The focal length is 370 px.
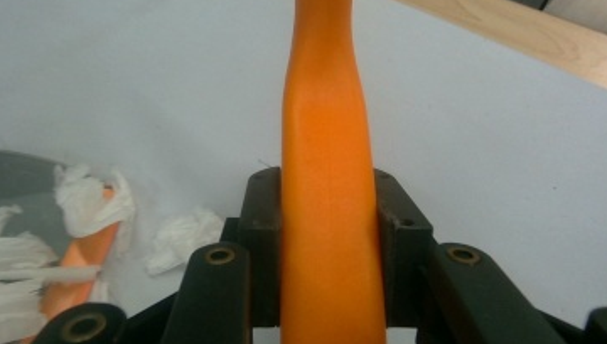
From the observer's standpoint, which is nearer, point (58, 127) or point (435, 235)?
point (435, 235)

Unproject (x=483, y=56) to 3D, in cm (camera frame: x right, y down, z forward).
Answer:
(12.9, -8.3, 27.2)

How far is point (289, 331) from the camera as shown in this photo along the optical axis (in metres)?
0.076

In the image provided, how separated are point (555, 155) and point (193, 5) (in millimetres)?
290

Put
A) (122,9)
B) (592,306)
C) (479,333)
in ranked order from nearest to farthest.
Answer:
(479,333) < (592,306) < (122,9)

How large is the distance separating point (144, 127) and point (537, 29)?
0.327 metres

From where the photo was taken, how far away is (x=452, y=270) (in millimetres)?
67

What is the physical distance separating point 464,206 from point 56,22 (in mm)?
343

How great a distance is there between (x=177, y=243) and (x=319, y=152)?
0.125 metres

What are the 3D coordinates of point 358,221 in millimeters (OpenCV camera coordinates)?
(12, 11, 84)

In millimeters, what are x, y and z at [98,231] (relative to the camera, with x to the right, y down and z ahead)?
(-108, 32, 187)

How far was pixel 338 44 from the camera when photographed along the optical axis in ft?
0.350

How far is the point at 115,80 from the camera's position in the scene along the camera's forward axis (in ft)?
0.846

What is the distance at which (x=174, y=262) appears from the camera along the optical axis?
0.181 meters

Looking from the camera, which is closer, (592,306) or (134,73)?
(592,306)

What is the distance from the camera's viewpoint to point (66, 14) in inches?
12.03

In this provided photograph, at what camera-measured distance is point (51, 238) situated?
0.181 m

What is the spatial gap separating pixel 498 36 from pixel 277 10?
0.610 feet

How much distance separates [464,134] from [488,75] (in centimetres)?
6.1

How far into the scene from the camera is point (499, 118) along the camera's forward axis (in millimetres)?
236

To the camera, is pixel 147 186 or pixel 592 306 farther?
pixel 147 186

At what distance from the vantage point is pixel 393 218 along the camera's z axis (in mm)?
79

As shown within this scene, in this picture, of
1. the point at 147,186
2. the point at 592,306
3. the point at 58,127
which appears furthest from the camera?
the point at 58,127
